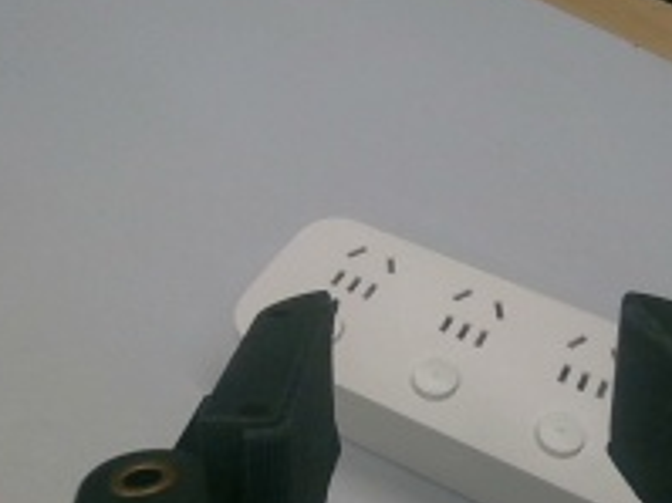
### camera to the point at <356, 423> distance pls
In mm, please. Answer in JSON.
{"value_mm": 234}

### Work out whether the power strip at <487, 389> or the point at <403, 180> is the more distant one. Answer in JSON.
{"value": "point at <403, 180>"}

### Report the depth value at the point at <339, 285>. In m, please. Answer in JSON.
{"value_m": 0.254}

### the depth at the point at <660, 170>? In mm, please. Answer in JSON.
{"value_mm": 342}

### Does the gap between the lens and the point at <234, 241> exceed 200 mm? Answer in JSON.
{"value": true}

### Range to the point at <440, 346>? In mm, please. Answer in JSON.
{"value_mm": 235}

